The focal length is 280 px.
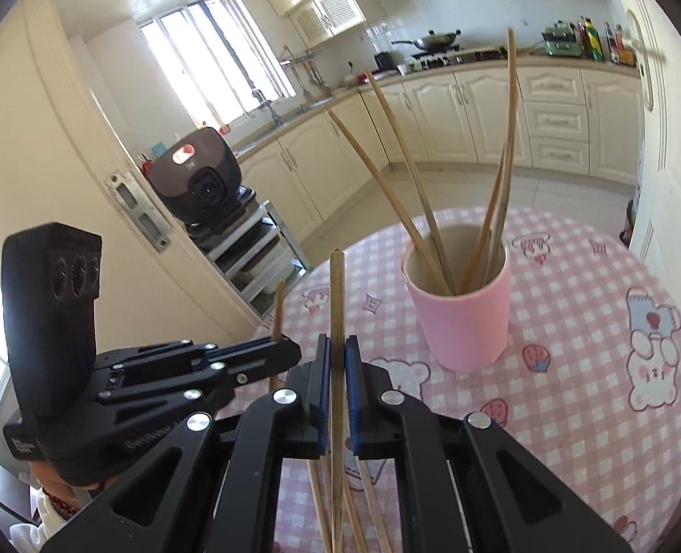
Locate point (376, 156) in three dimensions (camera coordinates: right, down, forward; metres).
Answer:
(0.288, -0.952, 2.067)

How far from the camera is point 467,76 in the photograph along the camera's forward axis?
47.68 inches

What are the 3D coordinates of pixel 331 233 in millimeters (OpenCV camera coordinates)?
(-63, -290, 1886)

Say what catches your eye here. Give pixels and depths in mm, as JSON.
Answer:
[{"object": "rice cooker", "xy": [196, 178], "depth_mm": 715}]

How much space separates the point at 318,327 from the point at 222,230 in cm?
65.4

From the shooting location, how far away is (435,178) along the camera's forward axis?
1.852m

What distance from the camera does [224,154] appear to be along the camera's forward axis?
29.63 inches

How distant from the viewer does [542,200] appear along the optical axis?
1234 millimetres

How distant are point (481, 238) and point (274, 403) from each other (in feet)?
0.594

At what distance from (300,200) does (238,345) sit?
1.648 meters

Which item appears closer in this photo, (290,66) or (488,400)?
(488,400)

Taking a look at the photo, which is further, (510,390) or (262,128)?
(262,128)

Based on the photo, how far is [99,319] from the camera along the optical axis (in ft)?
0.911

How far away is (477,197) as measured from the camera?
1497mm

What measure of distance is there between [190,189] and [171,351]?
0.727 meters

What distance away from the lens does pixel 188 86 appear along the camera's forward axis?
1523 millimetres

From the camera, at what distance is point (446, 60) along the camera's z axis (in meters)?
1.308

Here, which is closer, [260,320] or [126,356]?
[126,356]
